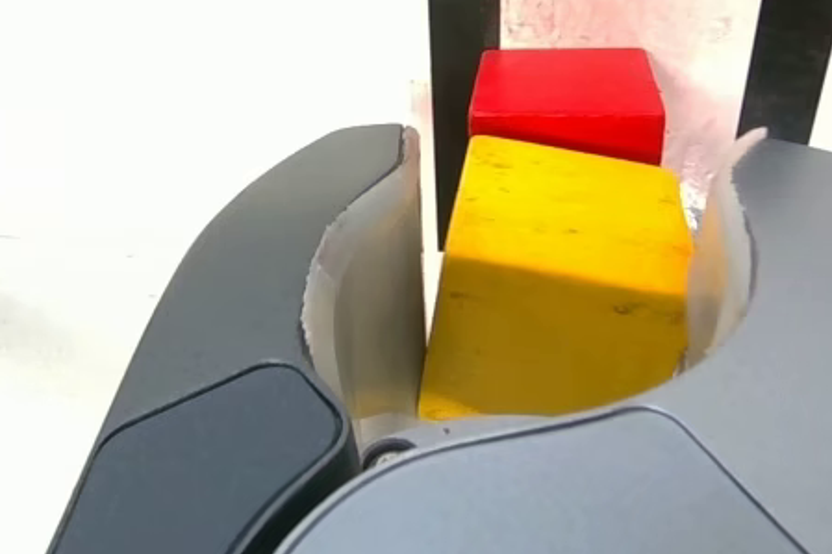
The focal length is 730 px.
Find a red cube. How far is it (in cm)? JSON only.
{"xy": [588, 100], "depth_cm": 15.2}
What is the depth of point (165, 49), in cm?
20.0
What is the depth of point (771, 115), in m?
0.18
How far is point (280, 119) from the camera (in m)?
0.20
